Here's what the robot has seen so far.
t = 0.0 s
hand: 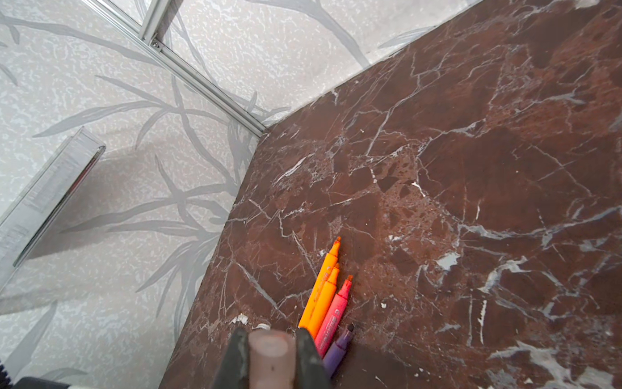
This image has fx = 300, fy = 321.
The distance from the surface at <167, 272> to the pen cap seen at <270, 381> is 72.3 cm.
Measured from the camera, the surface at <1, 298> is 49.2 cm away.
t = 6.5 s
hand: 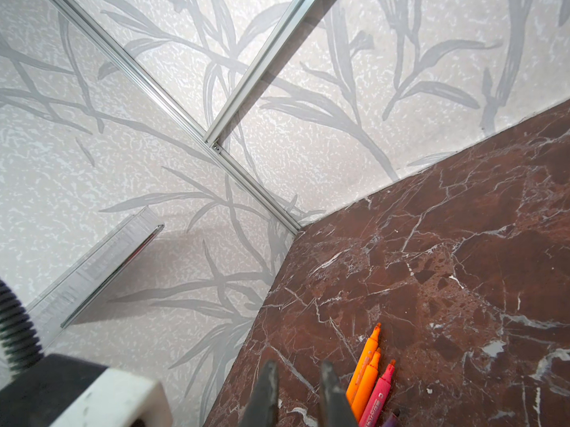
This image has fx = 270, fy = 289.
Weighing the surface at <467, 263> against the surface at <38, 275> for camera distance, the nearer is the surface at <467, 263>.
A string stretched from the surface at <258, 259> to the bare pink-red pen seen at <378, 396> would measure 57.2 cm.
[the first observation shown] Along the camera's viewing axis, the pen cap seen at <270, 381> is 7.3 cm out.
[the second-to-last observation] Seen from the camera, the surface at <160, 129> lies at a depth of 72.2 cm.
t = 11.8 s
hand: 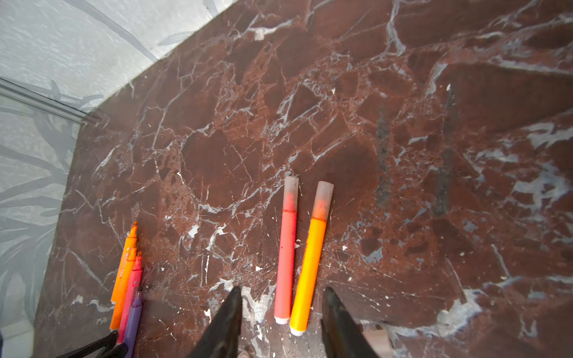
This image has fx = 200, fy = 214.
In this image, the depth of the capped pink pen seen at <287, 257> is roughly 20.1 cm.
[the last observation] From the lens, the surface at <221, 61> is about 34.0 cm away.
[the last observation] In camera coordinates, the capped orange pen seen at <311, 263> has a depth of 18.8 cm.
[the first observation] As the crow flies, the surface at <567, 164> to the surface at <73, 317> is 78.8 cm.
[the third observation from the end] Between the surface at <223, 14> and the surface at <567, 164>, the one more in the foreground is the surface at <567, 164>.
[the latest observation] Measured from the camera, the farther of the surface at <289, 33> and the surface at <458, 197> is the surface at <289, 33>.
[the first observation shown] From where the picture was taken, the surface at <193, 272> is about 74.2 cm away.
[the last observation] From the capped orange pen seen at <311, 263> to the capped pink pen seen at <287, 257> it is 2.5 cm.
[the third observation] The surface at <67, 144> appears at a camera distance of 63.6 cm.
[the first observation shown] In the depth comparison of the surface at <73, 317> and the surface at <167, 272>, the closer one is the surface at <73, 317>.
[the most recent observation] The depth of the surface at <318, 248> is 18.9 cm.
